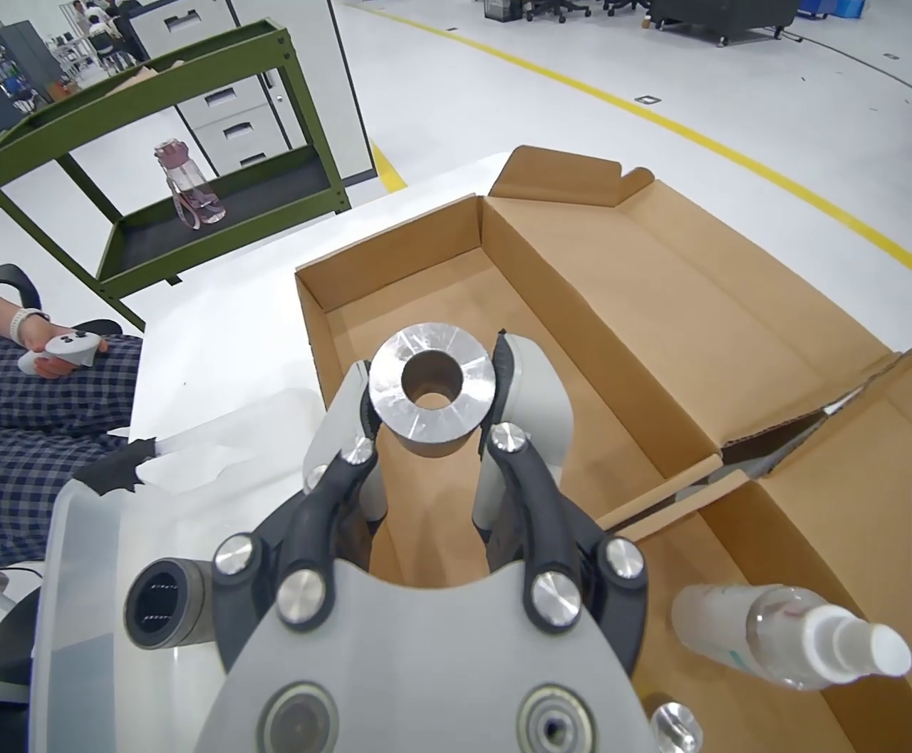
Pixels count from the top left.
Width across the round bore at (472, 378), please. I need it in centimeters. 4.0
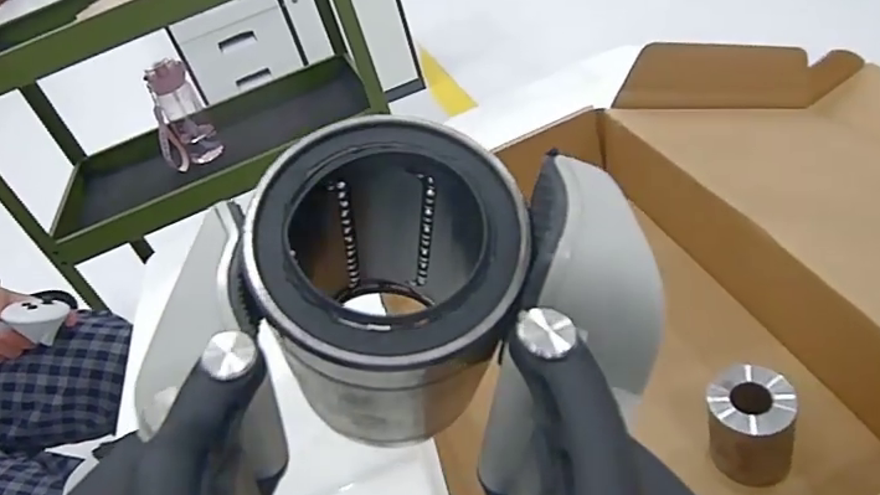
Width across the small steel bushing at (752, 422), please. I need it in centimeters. 3.7
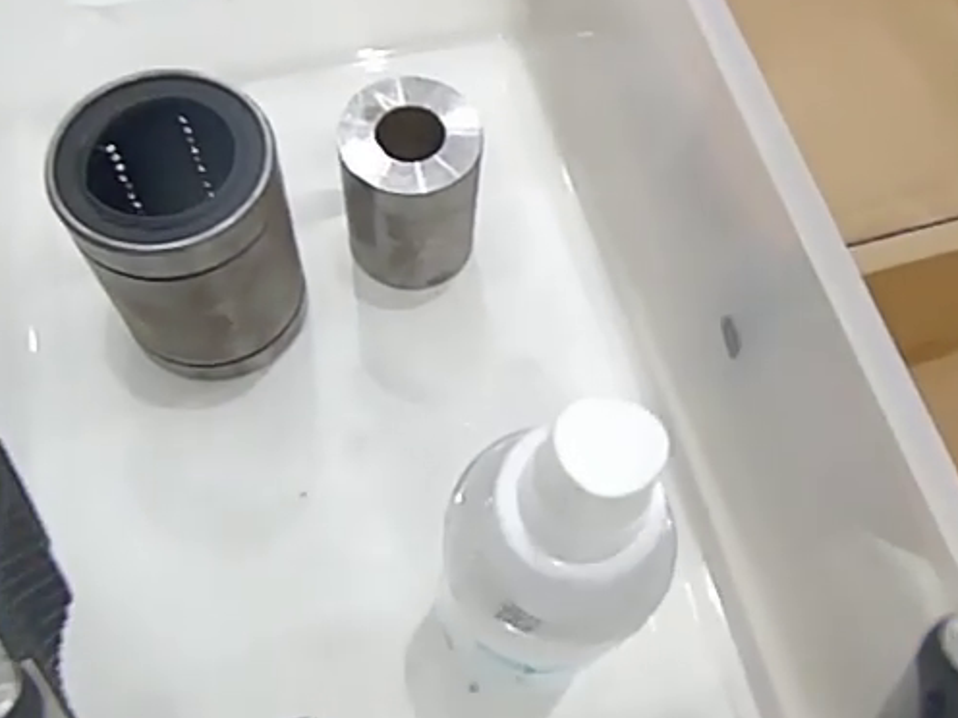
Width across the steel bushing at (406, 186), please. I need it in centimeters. 3.4
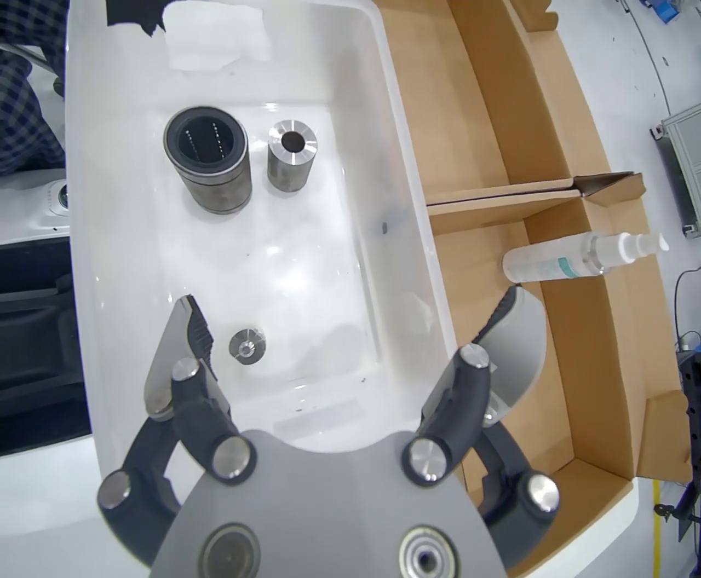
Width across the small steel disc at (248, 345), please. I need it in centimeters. 2.9
